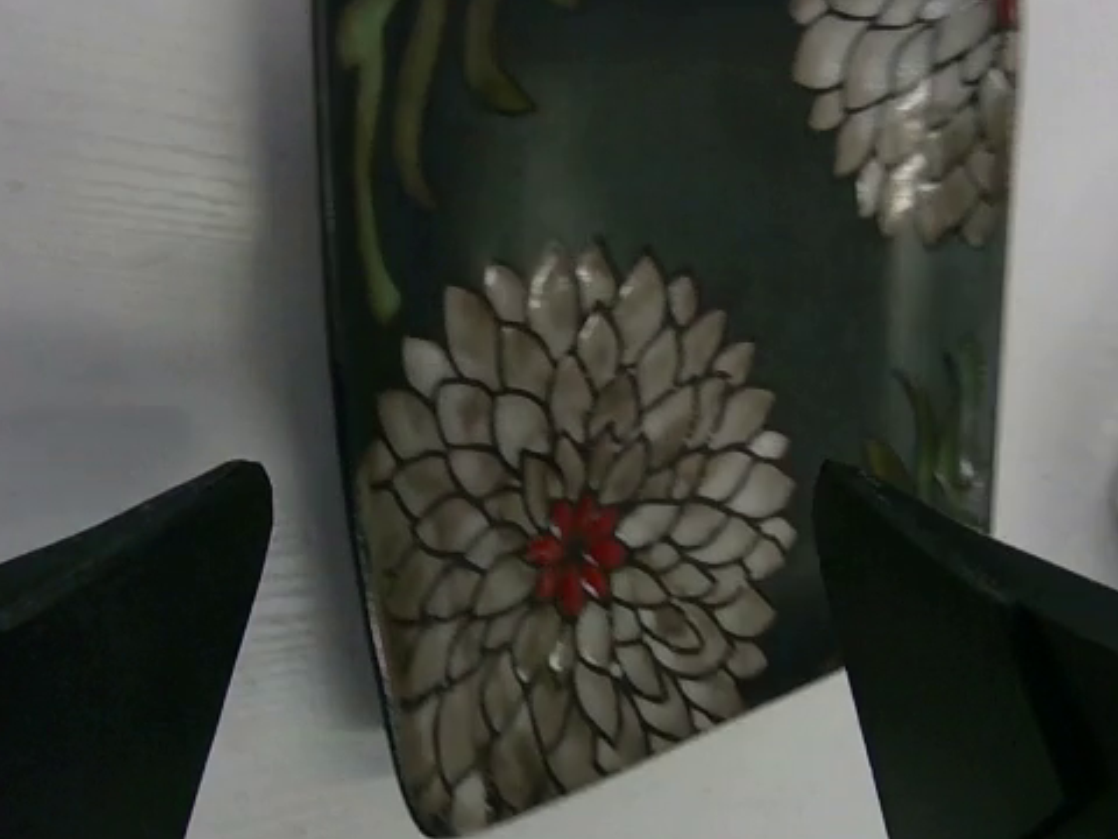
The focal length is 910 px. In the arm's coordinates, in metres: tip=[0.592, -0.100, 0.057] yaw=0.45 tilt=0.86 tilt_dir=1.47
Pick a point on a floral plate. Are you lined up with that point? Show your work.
Floral plate: pixel (662, 392)
Spot straight below the gripper: (440, 431)
Error right in the picture ≈ 0.058 m
Error up in the picture ≈ 0.001 m
Picture right, in the arm's axes = (cos(yaw), sin(yaw)) = (cos(0.45), sin(0.45)) = (0.900, 0.435)
Picture up, in the arm's axes = (-sin(yaw), cos(yaw)) = (-0.435, 0.900)
Move = error right × picture right + error up × picture up = 0.058 × (0.900, 0.435) + 0.001 × (-0.435, 0.900) = (0.052, 0.026) m
New position = tip + move = (0.592, -0.100) + (0.052, 0.026) = (0.644, -0.074) m
Length of the move = √(0.052² + 0.026²) = 0.058 m
Lined up (within 0.02 m)? 0.058 ≥ 0.02, so no
